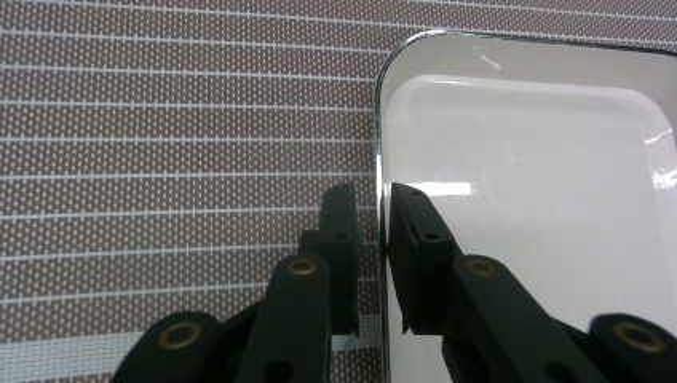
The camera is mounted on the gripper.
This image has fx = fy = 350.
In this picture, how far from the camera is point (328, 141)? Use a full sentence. The depth at point (328, 141) is 13.0 cm.
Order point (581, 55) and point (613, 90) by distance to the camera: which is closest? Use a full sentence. Out of point (581, 55) and point (613, 90), closest to the camera is point (581, 55).
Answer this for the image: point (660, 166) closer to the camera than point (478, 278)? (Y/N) N
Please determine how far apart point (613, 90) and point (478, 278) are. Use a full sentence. Going straight from point (613, 90) to point (478, 278) covers 14.3 cm.
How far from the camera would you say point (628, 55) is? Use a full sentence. Point (628, 55) sits 12.9 cm from the camera.
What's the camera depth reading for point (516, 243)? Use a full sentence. The distance between the lens and point (516, 243) is 13.4 cm.
